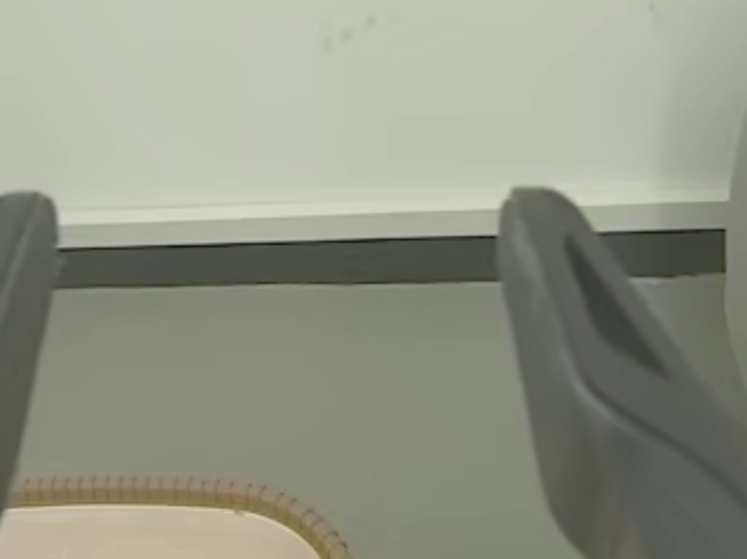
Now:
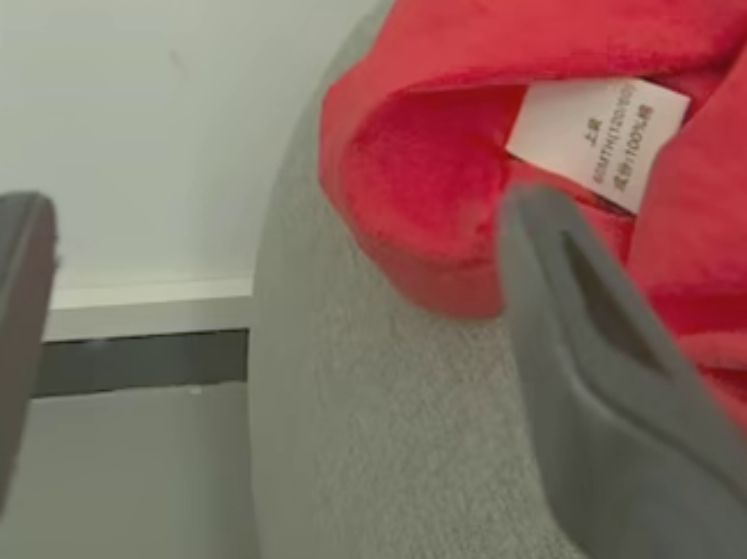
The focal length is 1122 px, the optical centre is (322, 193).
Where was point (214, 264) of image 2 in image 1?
[674, 174]
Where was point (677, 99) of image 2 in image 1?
out of view
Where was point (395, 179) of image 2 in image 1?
out of view
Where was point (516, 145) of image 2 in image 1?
out of view
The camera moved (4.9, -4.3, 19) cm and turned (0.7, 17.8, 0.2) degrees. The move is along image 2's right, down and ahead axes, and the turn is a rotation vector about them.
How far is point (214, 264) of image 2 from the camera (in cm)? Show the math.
Match in image 1: (674, 174)
Lens distortion: small
Without the rotation = (674, 174) rotated by (-0.7, -17.8, -0.2) degrees = (314, 188)
Disparity in x = 314 - 214 = 100 px
Pixels from centre = 314 - 322 = -8 px
Depth = (focal length · move right - pixels from centre · move ahead) / disparity = (1122 · 4.9 - (-8) · 19) / 100 = (5497.8 - (-152)) / 100 = 5649.8 / 100 = 56.5 cm
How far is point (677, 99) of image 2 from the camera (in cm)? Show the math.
Match in image 1: out of view, so can't triangulate
Depth by eye ≈ 20.6 cm
